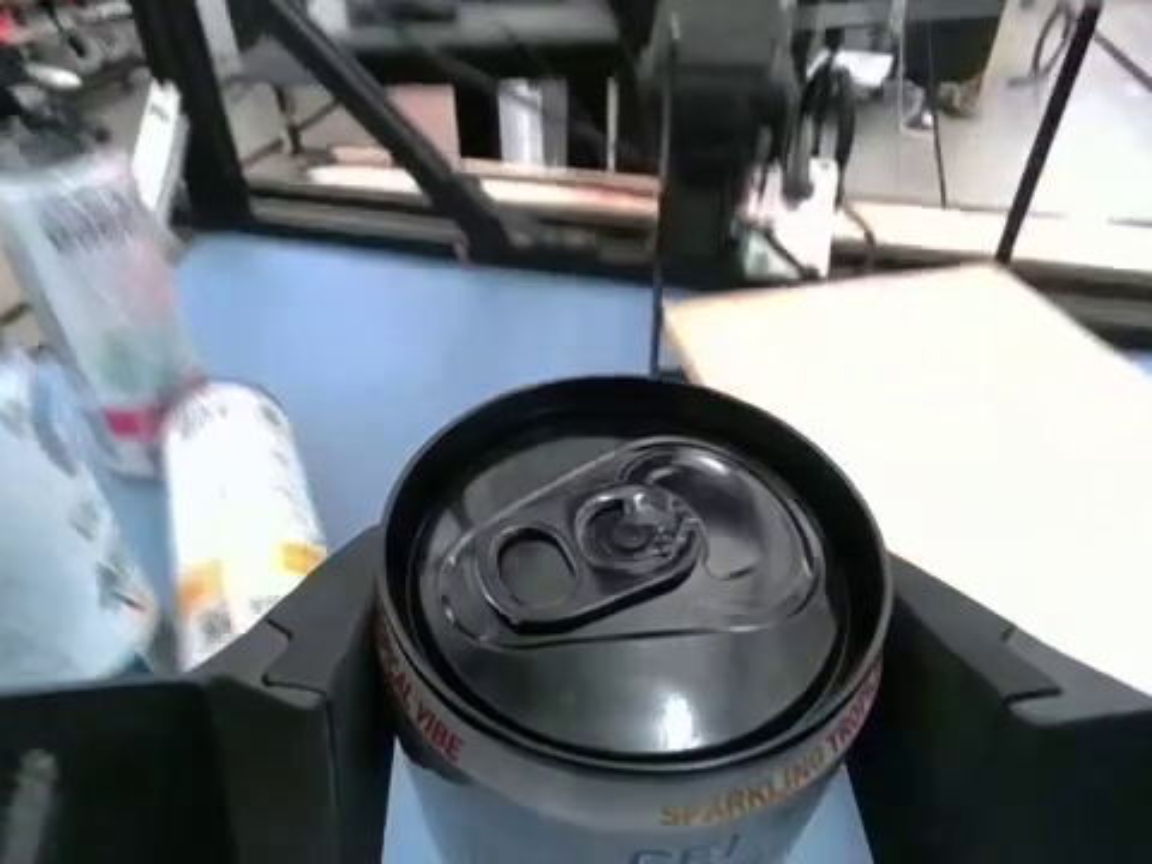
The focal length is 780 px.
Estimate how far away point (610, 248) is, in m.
0.52
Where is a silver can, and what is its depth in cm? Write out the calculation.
Location: (54, 190)
Edge pixels: (25, 122), (164, 404)
Span in pixels = √((164 − 25)² + (404 − 122)²) = 314 px
Real span ≈ 12.5 cm
Distance = focal length × real span / span in pixels = 780 × 12.5 / 314 = 31.1 cm
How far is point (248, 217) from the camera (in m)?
0.58
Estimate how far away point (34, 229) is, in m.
0.29
